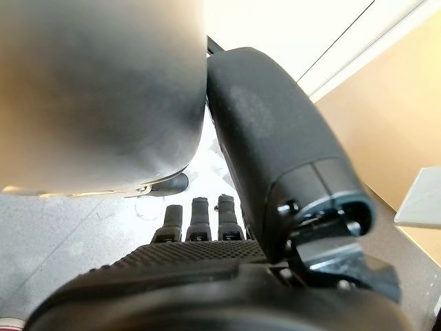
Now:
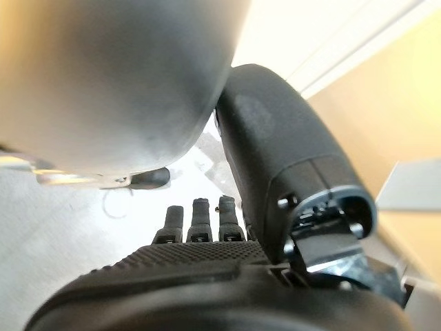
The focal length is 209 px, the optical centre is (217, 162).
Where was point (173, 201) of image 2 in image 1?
hidden
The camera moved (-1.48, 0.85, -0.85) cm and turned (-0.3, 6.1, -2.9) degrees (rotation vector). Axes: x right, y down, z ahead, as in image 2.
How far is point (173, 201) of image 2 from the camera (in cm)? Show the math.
Same point in image 1: hidden, so can't triangulate
Estimated depth ≈ 68.9 cm
